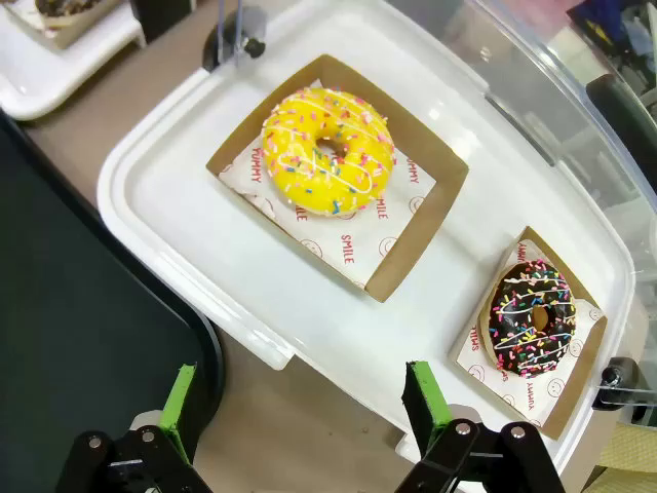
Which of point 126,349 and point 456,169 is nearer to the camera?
point 126,349

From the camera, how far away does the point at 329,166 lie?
0.760 feet

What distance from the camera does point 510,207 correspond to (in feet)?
1.005

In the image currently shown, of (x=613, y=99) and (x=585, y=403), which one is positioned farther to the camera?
(x=585, y=403)

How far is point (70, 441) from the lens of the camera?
197 millimetres

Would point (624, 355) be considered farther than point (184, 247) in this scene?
Yes

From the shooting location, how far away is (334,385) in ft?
0.824

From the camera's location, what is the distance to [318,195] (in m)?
0.232

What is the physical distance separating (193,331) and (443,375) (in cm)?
18.6

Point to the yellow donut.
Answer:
(330,152)

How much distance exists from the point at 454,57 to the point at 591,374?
1.063 feet

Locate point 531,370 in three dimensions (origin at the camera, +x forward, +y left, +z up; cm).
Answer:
(24.7, -15.5, -8.9)

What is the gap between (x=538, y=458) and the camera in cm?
7.4

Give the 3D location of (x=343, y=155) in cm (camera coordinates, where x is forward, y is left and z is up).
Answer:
(25.3, -1.0, 6.8)

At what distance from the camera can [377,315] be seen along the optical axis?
0.261 meters

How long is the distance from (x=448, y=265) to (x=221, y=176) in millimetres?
182

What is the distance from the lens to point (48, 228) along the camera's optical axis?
219mm

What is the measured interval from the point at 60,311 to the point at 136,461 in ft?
0.629
